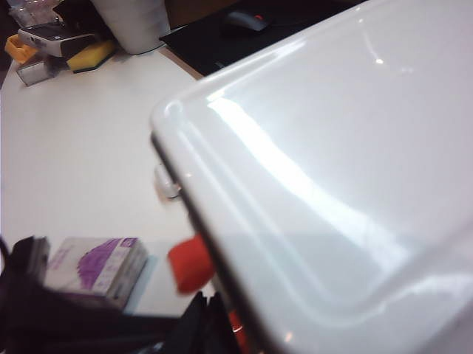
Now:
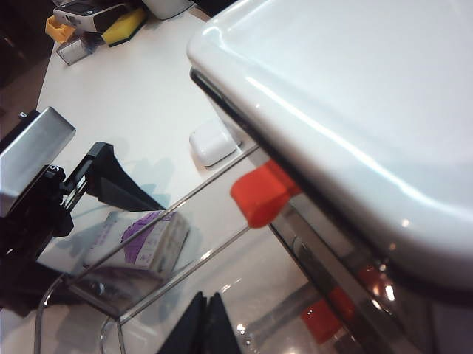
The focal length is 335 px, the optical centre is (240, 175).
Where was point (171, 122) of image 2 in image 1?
[135, 153]
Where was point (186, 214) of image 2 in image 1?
[146, 243]
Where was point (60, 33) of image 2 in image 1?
[20, 53]
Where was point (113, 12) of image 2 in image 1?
[81, 41]
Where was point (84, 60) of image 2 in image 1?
[45, 83]
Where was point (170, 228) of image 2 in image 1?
[130, 257]
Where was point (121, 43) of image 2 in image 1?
[86, 71]
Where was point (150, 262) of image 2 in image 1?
[107, 289]
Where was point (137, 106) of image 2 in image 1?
[100, 134]
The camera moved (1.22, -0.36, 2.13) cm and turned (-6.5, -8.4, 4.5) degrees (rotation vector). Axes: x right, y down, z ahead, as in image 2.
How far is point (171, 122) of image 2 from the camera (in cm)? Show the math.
Match in image 1: (135, 153)
Lens distortion: small
With the camera's turn undone = (135, 153) rotated by (6.5, 8.4, -4.5) degrees = (183, 122)
Parallax in x = 183 − 171 = 12 px
Pixels from centre = 183 − 240 = -57 px
Depth = (focal length × move right − pixels from centre × move ahead) / parallax = (335 × 1.22 − (-57) × 2.13) / 12 = (408.7 − (-121.41)) / 12 = 530.11 / 12 = 44.2 cm
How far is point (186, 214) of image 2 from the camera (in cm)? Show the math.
Match in image 1: (146, 243)
Lens distortion: small
With the camera's turn undone = (146, 243) rotated by (6.5, 8.4, -4.5) degrees = (202, 208)
Parallax in x = 202 − 186 = 16 px
Pixels from centre = 202 − 240 = -38 px
Depth = (focal length × move right − pixels from centre × move ahead) / parallax = (335 × 1.22 − (-38) × 2.13) / 16 = (408.7 − (-80.94)) / 16 = 489.64 / 16 = 30.6 cm
